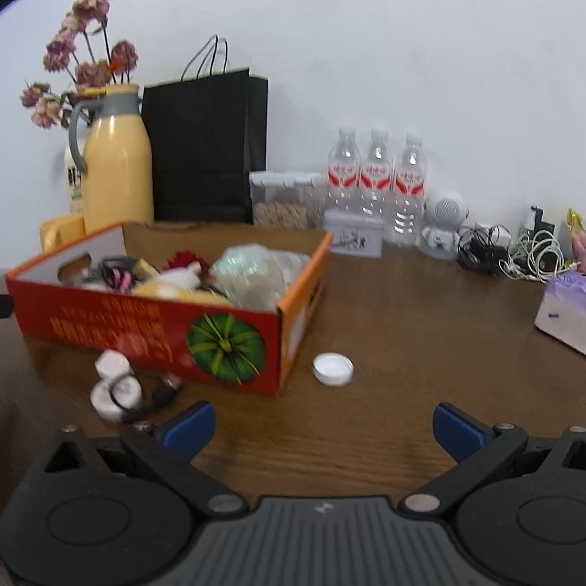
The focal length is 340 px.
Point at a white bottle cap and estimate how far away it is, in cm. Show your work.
Pixel: (333, 369)
Opposite edges: (313, 369), (353, 369)
Apparent size = 353 - 313 = 40 px
Real size ≈ 3.1 cm
Distance = focal length · real size / apparent size = 340 · 3.1 / 40 = 26.4 cm
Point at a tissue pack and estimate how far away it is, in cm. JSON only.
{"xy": [573, 316], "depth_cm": 32.0}
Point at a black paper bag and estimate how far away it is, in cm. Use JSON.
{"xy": [205, 125], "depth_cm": 50.0}
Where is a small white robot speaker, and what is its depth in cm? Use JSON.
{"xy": [446, 210], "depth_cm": 56.1}
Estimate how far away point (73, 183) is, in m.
0.501
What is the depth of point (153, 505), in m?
0.050
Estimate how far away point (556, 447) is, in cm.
6.9
